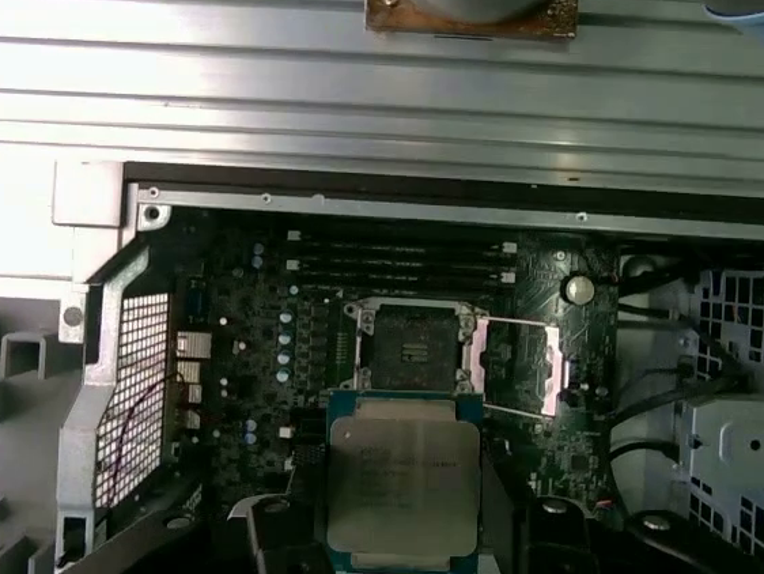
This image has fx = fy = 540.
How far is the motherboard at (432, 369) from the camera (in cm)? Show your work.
Actual size ≈ 29.0 cm
Edge pixels: (198, 363), (614, 374)
Size in pixels = √((614 - 198)² + (374 - 363)²) = 416 px
Depth = focal length × actual size / size in pixels = 540 × 29.0 / 416 = 37.6 cm
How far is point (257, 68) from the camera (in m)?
0.410
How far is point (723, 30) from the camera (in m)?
0.408
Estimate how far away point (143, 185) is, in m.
0.236
